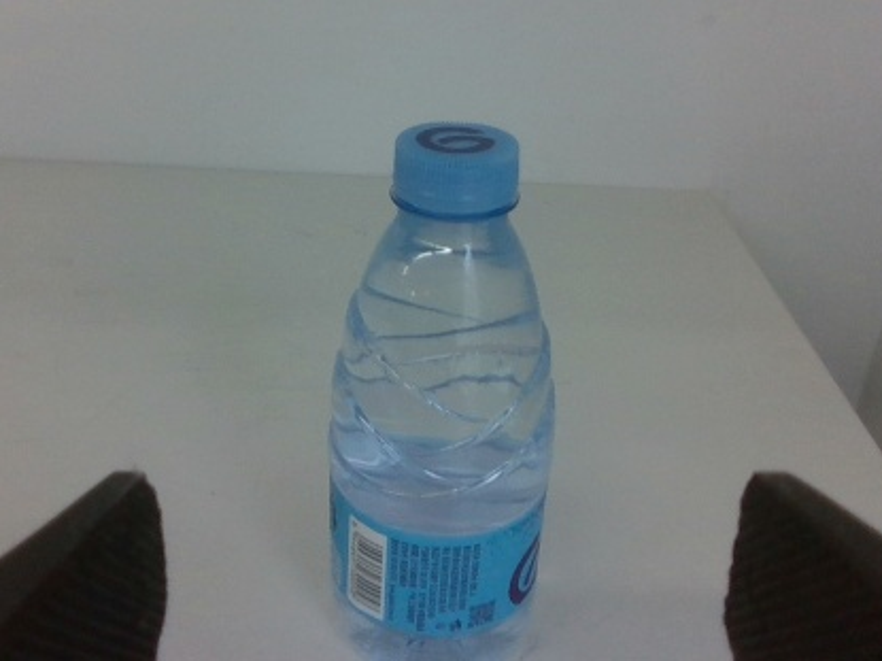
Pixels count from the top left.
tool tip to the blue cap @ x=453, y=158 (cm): 12.5
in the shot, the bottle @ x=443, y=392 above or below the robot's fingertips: above
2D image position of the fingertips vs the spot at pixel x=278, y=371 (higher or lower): lower
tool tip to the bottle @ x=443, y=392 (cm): 12.2
